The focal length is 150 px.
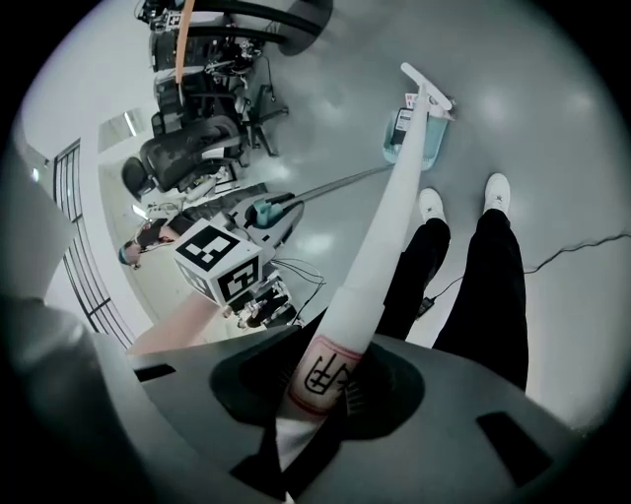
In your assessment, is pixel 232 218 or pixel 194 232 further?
pixel 232 218

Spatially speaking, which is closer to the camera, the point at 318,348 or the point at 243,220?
the point at 318,348

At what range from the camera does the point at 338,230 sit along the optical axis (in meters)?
1.134

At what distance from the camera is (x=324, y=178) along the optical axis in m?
0.986

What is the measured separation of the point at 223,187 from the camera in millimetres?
2427

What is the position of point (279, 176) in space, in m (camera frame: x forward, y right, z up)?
(1.392, -0.380, 0.761)

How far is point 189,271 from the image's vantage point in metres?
0.118

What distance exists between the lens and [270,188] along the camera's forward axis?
1.629 meters

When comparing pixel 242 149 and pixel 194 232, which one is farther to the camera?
pixel 242 149

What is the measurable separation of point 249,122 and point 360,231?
128.9 centimetres

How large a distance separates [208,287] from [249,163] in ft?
7.125

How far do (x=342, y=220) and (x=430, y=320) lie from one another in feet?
3.081

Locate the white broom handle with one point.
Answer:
(384, 218)

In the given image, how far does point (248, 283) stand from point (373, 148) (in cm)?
82.9

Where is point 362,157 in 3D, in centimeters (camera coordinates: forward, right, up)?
(71.9, 24.8, 51.4)

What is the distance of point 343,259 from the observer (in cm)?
124.4

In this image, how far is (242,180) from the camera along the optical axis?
87.49 inches

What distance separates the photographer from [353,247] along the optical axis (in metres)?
1.096
